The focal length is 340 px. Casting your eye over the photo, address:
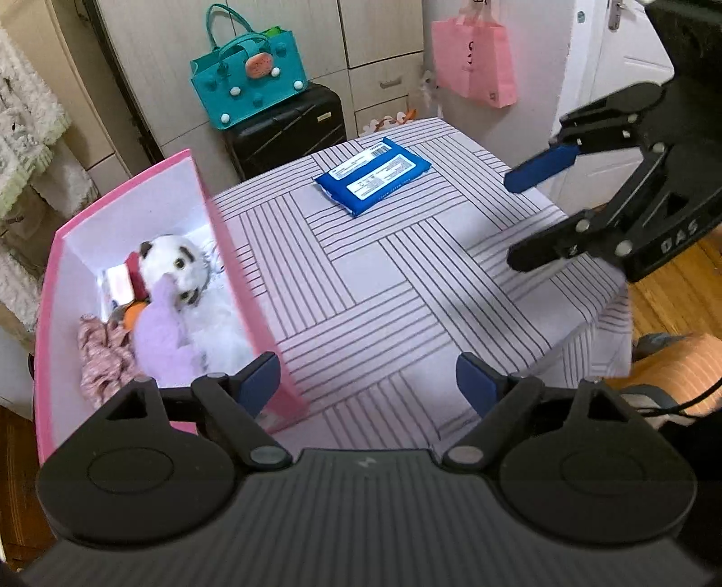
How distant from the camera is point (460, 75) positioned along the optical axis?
3.024ft

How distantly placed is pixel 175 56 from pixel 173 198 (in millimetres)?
720

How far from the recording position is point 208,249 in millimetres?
367

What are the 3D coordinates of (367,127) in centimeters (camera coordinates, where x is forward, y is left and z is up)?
(127.2, -1.4, 61.1)

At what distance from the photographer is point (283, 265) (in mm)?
349

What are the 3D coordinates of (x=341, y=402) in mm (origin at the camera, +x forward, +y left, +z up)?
(259, 18, -100)

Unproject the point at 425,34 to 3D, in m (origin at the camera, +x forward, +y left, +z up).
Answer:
(1.048, -0.238, 0.948)

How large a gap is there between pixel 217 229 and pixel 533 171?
0.244 metres

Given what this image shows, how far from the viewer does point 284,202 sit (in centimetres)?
40.8

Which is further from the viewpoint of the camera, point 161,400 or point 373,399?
point 373,399

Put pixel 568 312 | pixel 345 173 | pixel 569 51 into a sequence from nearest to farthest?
pixel 568 312
pixel 345 173
pixel 569 51

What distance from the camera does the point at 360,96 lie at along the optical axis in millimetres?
1149

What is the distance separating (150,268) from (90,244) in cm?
14.0

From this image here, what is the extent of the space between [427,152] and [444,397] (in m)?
0.332

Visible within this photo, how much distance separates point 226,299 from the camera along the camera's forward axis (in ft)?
1.058

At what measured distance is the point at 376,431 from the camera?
9.53 inches

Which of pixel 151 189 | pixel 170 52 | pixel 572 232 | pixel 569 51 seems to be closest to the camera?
pixel 572 232

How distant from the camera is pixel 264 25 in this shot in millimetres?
776

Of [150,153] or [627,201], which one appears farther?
[150,153]

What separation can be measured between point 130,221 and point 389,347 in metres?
0.331

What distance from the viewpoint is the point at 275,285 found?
33.5 centimetres

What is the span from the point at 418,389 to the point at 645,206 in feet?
0.691

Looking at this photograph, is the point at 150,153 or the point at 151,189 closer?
the point at 151,189
